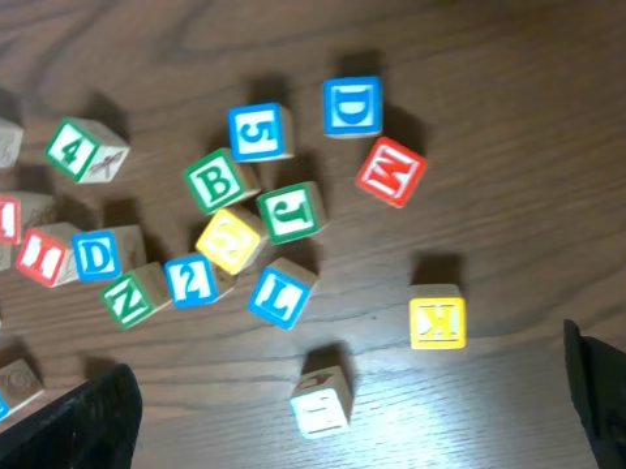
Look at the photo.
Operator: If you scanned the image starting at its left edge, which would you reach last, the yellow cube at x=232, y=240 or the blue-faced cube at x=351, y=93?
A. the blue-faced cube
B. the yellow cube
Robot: A
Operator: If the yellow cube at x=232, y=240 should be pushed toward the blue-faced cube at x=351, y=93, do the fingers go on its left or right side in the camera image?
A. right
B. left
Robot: B
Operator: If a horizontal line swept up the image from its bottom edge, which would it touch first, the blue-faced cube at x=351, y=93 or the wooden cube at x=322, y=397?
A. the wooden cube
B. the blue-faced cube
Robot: A
